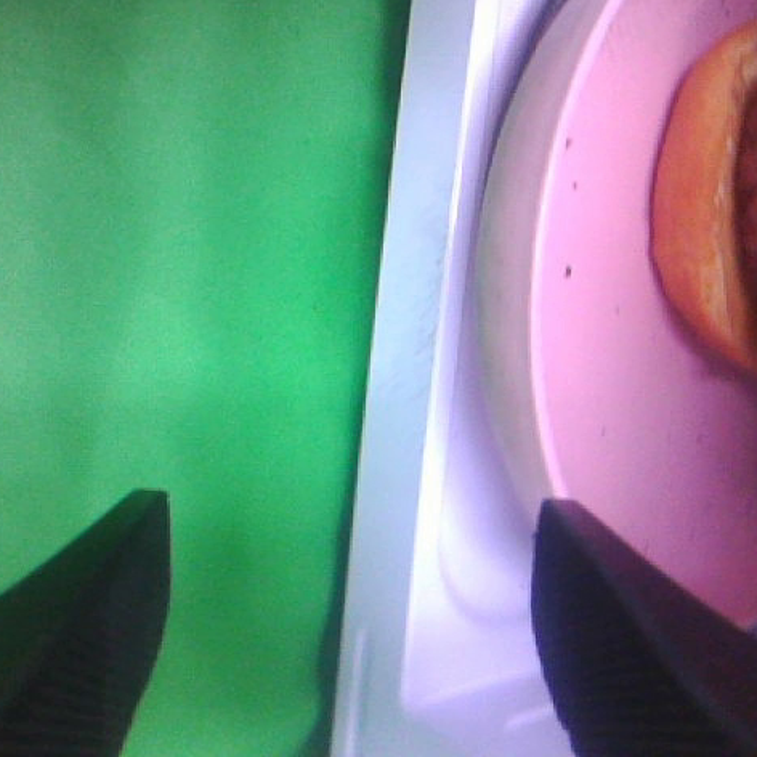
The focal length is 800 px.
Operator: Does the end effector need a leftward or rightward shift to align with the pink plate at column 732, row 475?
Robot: right
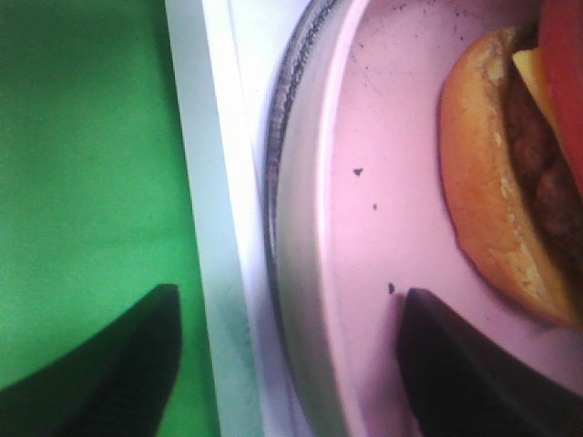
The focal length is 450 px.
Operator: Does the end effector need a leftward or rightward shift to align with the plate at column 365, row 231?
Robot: right
